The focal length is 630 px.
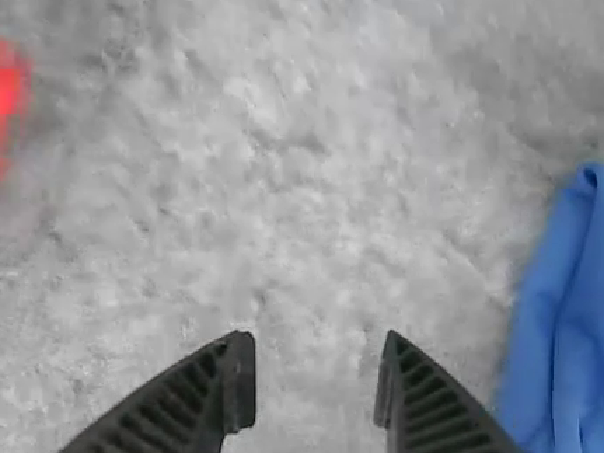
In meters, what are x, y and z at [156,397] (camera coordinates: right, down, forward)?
(-0.025, 0.029, 0.107)

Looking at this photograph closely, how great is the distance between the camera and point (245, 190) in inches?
8.69

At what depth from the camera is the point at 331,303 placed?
0.233 m

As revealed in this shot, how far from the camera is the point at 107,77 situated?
0.209 metres

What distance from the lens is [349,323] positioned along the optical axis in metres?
0.236

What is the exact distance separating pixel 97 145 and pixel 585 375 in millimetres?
188

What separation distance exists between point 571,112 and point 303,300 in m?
0.114

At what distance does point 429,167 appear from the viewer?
22.1 cm

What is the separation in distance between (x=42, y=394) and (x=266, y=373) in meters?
0.085

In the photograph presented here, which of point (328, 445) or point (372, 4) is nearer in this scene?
point (372, 4)

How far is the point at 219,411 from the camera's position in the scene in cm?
11.4

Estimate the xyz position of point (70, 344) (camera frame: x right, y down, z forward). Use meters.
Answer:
(-0.086, 0.044, 0.234)

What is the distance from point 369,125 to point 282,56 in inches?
1.45

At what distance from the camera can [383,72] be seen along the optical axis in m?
0.212

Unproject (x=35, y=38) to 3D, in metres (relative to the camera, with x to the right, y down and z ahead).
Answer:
(-0.085, -0.060, 0.205)

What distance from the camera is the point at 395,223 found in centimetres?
22.6

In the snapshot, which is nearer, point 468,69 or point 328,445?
point 468,69

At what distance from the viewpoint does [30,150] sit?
0.703 ft

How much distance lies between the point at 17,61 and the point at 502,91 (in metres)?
0.159

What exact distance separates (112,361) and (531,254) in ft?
0.524
